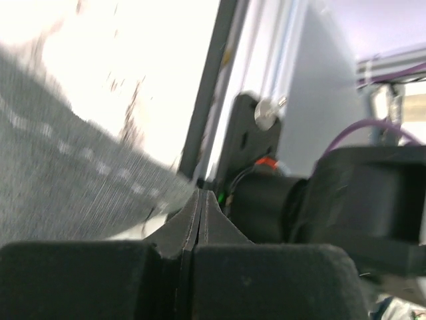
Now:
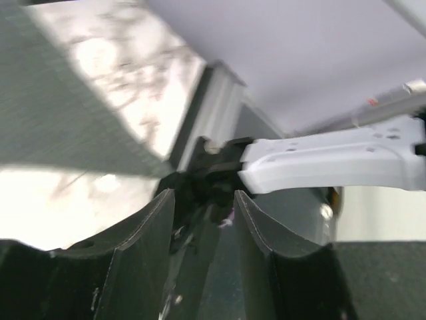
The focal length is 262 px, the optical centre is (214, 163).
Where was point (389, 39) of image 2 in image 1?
out of view
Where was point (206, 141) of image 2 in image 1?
[257, 102]
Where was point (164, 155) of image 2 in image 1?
[174, 157]
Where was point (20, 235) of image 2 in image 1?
out of view
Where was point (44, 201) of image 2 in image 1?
out of view
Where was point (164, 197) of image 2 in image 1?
on the gripper
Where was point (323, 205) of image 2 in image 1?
hidden
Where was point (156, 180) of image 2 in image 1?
[164, 218]
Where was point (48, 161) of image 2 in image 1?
out of view
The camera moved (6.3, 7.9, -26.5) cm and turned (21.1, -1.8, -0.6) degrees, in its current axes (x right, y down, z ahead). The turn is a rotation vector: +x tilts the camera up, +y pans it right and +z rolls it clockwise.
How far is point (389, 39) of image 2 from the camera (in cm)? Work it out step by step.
Match in image 1: out of view, so can't triangulate
Depth by eye ≈ 46.3 cm
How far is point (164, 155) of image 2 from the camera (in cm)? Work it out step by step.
Match in image 1: (174, 157)
Lens distortion: small
Corrected for the turn = (174, 157) rotated by (-21.1, 1.8, 0.6) degrees = (180, 257)
Parallax in y = 257 − 155 = 102 px
Pixels from centre = 257 − 163 = 94 px
Depth = (focal length × move down − pixels from centre × move ahead) / parallax = (262 × 7.9 − 94 × (-26.5)) / 102 = (2069.8 − (-2491)) / 102 = 4560.8 / 102 = 44.7 cm
